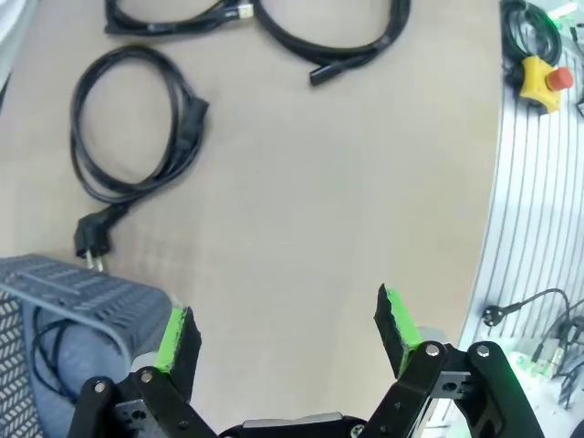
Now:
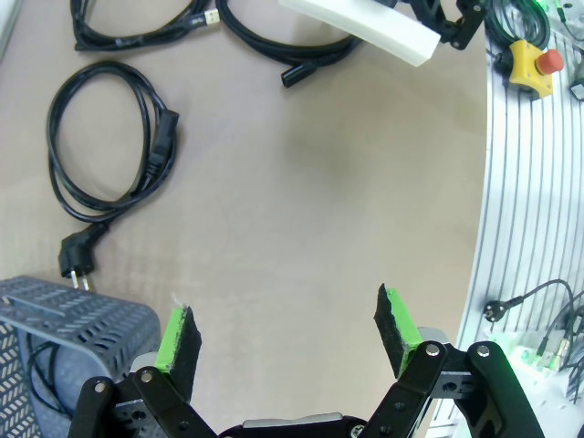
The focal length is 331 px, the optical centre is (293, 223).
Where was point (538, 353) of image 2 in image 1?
[533, 360]
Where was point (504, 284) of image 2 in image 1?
[503, 290]
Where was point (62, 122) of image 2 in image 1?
[87, 102]
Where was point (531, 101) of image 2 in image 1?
[539, 116]
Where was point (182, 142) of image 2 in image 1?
[208, 131]
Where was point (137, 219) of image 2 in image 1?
[158, 203]
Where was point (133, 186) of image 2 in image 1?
[157, 170]
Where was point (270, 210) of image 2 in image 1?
[291, 202]
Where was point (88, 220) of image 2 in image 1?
[107, 201]
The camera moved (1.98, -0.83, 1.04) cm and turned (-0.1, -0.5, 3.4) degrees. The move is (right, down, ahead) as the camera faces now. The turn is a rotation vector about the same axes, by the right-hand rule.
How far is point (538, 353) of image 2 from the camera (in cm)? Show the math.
Match in image 1: (533, 360)
Lens distortion: too large to triangulate
Depth ≈ 42.1 cm
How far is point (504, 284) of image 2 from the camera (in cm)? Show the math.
Match in image 1: (503, 290)
Lens distortion: too large to triangulate
Depth ≈ 46.3 cm
